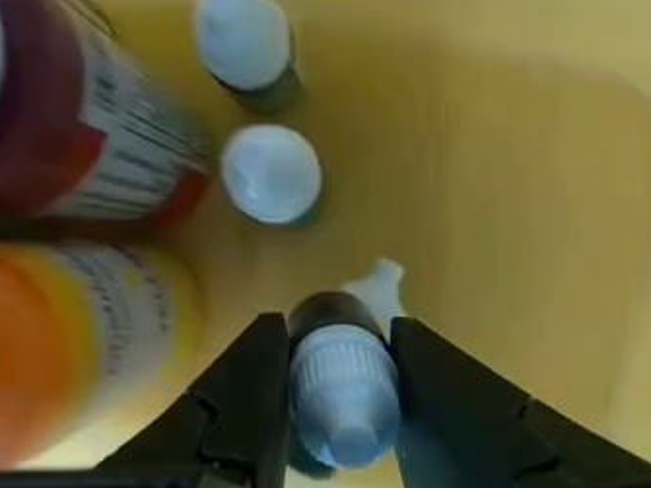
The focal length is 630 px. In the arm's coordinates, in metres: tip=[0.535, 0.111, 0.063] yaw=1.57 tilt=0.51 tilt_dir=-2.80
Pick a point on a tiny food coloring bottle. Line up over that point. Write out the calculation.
Tiny food coloring bottle: at (344, 385)
Spot straight below the gripper: (352, 352)
Error right in the image ≈ 0.002 m
Error up in the image ≈ -0.004 m
Image right, in the arm's axes = (cos(yaw), sin(yaw)) = (cos(1.57), sin(1.57)) = (0.001, 1.000)
Image up, in the arm's axes = (-sin(yaw), cos(yaw)) = (-1.000, 0.001)
Move = error right × image right + error up × image up = 0.002 × (0.001, 1.000) + (-0.004) × (-1.000, 0.001) = (0.004, 0.002) m
Target = tip + move = (0.535, 0.111) + (0.004, 0.002) = (0.539, 0.113) m
Distance to move = √(0.004² + 0.002²) = 0.004 m
Lined up already (within 0.02 m)? 0.004 < 0.02, so yes
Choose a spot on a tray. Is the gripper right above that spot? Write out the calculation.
Tray: at (521, 139)
Spot straight below the gripper: (352, 352)
Error right in the image ≈ 0.037 m
Error up in the image ≈ 0.047 m
Image right, in the arm's axes = (cos(yaw), sin(yaw)) = (cos(1.57), sin(1.57)) = (0.001, 1.000)
Image up, in the arm's axes = (-sin(yaw), cos(yaw)) = (-1.000, 0.001)
Move = error right × image right + error up × image up = 0.037 × (0.001, 1.000) + 0.047 × (-1.000, 0.001) = (-0.047, 0.037) m
Target = tip + move = (0.535, 0.111) + (-0.047, 0.037) = (0.488, 0.148) m
Distance to move = √((-0.047)² + 0.037²) = 0.060 m
Lined up (within 0.02 m)? 0.060 ≥ 0.02, so no
